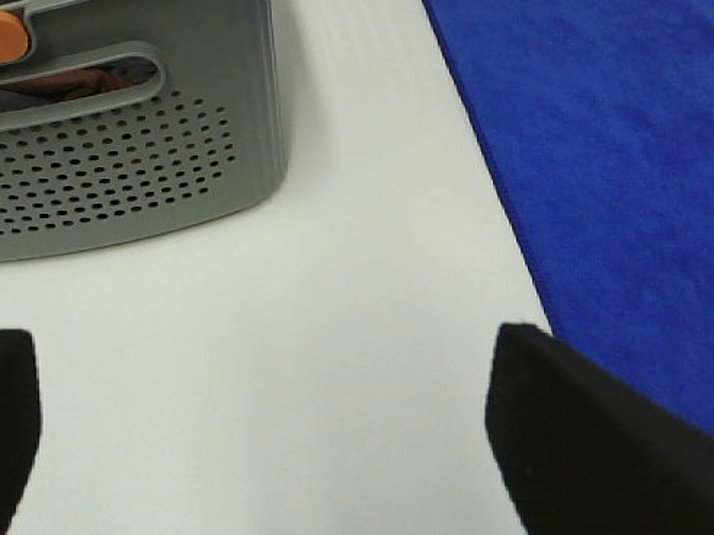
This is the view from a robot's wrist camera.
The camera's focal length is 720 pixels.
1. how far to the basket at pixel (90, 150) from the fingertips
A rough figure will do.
I'd put it at 278 millimeters.
